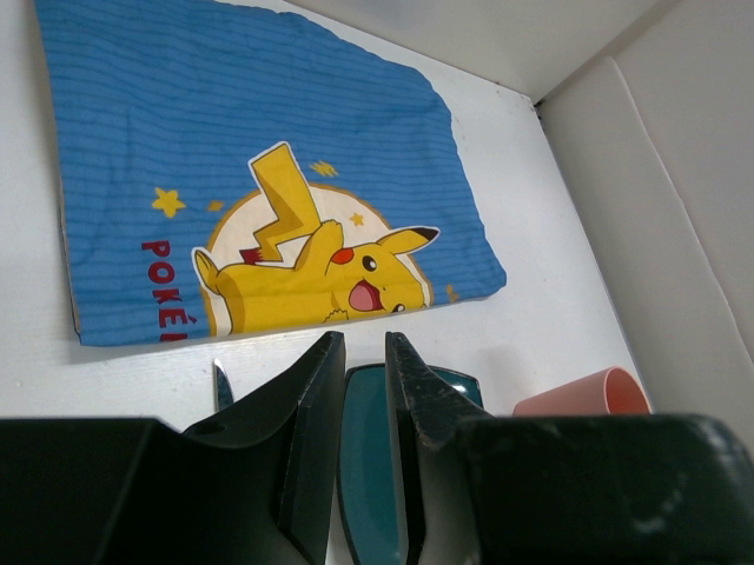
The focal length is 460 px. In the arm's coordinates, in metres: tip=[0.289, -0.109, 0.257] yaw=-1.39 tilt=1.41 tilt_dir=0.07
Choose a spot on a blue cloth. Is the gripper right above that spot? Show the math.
Blue cloth: at (173, 91)
Spot straight below the gripper: (179, 444)
Offset right in the image ≈ -0.068 m
Offset up in the image ≈ 0.304 m
Image right, in the arm's axes = (cos(yaw), sin(yaw)) = (cos(-1.39), sin(-1.39)) = (0.180, -0.984)
Image up, in the arm's axes = (-sin(yaw), cos(yaw)) = (0.984, 0.180)
Move = offset right × image right + offset up × image up = -0.068 × (0.180, -0.984) + 0.304 × (0.984, 0.180) = (0.287, 0.122) m
Goal = tip + move = (0.289, -0.109) + (0.287, 0.122) = (0.576, 0.013) m
Length of the move = √(0.287² + 0.122²) = 0.312 m
Lined up (within 0.02 m)? 0.312 ≥ 0.02, so no
